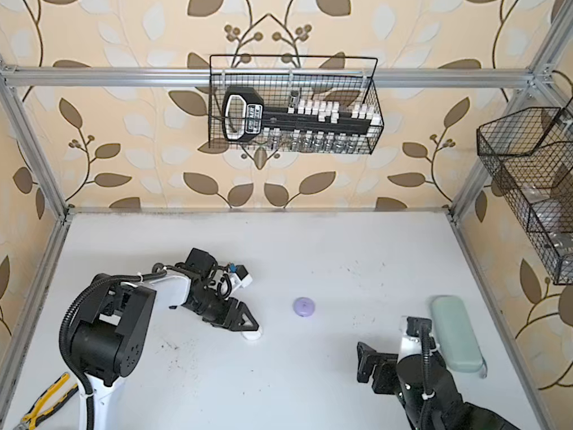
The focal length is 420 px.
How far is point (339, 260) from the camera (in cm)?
111.2
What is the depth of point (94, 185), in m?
1.201
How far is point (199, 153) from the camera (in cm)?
110.5
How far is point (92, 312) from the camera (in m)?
0.578
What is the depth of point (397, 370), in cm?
60.0
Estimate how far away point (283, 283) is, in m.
1.067
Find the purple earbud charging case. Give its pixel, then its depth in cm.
(304, 307), 100.0 cm
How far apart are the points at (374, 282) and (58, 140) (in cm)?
90.3
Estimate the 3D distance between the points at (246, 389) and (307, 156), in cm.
63.4
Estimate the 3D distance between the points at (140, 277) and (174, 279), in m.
0.119
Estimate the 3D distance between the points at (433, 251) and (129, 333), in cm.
90.0
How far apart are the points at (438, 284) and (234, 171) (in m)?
0.612
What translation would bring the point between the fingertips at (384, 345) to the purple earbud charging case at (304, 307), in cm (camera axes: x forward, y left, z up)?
20.9, 11.7, 4.6
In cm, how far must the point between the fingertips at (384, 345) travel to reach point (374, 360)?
9.7
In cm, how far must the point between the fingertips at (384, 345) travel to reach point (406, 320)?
11.8
